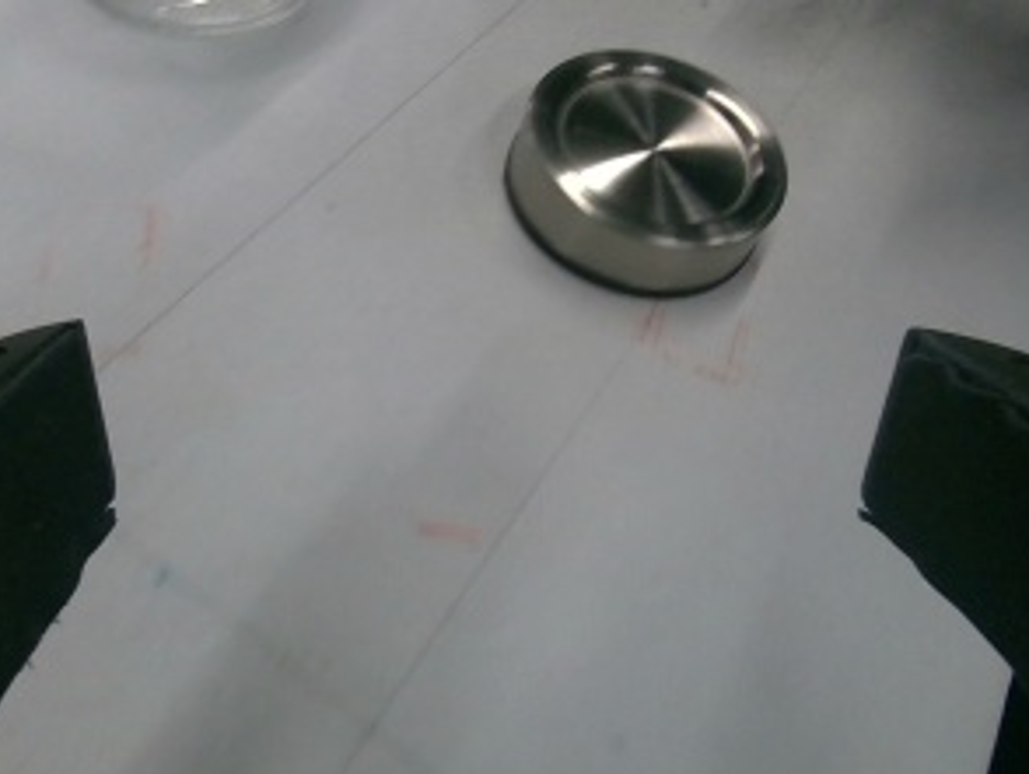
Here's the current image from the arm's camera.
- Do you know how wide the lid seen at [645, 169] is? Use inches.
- around 2.6 in
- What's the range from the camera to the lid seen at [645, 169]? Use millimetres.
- around 194 mm
